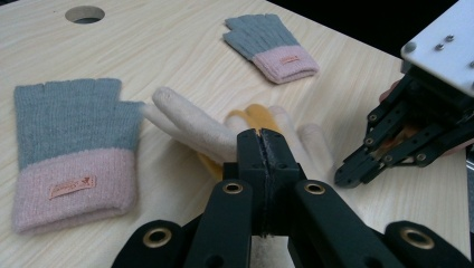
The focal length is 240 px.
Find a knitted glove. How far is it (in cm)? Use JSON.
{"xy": [77, 126], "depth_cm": 21.5}
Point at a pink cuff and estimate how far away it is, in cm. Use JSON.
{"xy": [76, 188], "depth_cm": 17.3}
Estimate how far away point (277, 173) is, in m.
0.083
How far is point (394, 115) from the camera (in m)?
0.210
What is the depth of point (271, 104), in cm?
28.9
